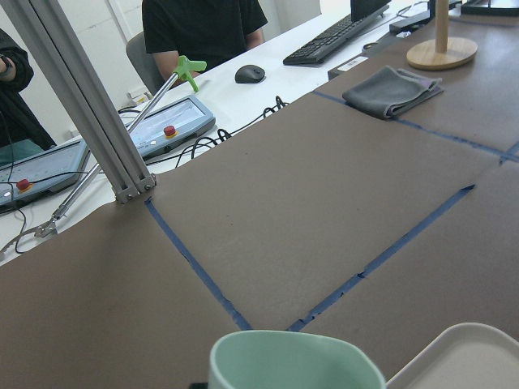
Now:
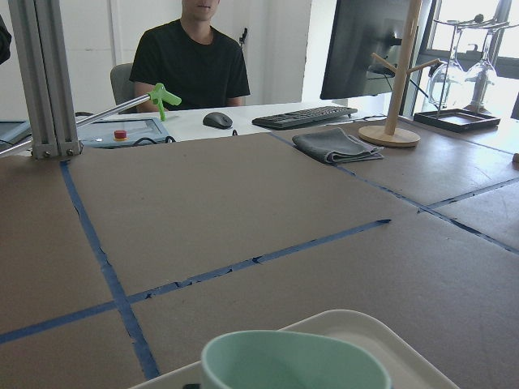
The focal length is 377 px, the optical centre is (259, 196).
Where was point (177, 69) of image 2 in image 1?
[188, 25]
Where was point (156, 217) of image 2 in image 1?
[253, 245]
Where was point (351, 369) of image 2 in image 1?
out of view
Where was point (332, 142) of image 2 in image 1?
[384, 87]
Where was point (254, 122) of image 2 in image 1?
[285, 62]
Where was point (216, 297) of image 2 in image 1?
[340, 327]
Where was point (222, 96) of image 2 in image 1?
[241, 38]
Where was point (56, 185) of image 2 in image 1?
[153, 230]
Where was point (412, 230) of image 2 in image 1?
[500, 191]
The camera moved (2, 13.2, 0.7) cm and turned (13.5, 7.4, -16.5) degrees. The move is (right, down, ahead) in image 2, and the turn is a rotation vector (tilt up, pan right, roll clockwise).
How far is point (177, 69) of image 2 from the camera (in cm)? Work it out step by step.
In image 1: (188, 25)
Lens distortion: small
Without the rotation = (188, 25) rotated by (-13.5, -7.4, 16.5) degrees = (181, 101)
Shift in y = 101 - 69 = 32 px
Pixels from centre = 101 - 196 = -95 px
Depth = (focal length · move down - pixels from centre · move ahead) / shift = (377 · 13.2 - (-95) · 0.7) / 32 = (4976.4 - (-66.5)) / 32 = 5042.9 / 32 = 157.6 cm
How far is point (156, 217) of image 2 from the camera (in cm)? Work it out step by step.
In image 1: (253, 245)
Lens distortion: small
Without the rotation = (253, 245) rotated by (-13.5, -7.4, 16.5) degrees = (174, 329)
Shift in y = 329 - 217 = 112 px
Pixels from centre = 329 - 196 = 133 px
Depth = (focal length · move down - pixels from centre · move ahead) / shift = (377 · 13.2 - 133 · 0.7) / 112 = (4976.4 - 93.1) / 112 = 4883.3 / 112 = 43.6 cm
